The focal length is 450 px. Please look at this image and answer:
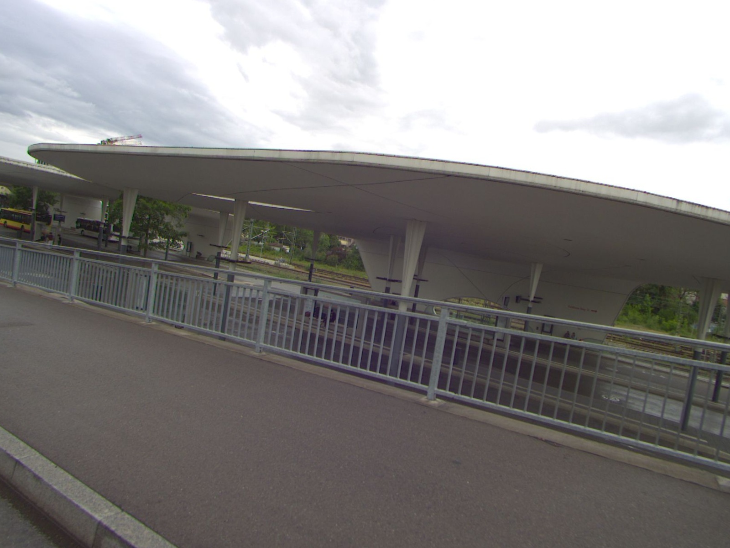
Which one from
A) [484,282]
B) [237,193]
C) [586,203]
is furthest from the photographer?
[484,282]

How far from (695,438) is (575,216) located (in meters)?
13.7

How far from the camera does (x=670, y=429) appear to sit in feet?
63.6

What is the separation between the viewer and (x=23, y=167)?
113 feet

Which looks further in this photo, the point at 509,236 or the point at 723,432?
the point at 723,432

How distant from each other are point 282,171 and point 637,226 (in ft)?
32.8

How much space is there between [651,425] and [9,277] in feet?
77.0

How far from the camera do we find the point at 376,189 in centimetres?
1282

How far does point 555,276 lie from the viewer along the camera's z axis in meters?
41.9

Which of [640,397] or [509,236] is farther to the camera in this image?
[640,397]

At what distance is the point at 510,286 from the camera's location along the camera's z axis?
44.5 metres

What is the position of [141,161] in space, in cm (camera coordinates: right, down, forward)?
(-848, -409, 1749)

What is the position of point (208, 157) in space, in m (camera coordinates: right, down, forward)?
(-4.97, -3.56, 14.57)

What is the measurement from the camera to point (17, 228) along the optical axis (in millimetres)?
71797

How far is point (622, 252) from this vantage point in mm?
14927

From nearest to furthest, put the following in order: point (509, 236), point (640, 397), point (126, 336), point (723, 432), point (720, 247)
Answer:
point (126, 336)
point (720, 247)
point (509, 236)
point (723, 432)
point (640, 397)

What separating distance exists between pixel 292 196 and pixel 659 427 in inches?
722

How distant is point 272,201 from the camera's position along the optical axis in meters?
18.4

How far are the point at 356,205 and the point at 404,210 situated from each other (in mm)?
1821

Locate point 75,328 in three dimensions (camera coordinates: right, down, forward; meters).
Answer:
(-4.10, 0.75, 6.51)

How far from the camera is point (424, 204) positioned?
512 inches

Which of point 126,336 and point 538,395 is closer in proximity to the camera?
point 126,336

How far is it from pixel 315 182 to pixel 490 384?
14.2 meters
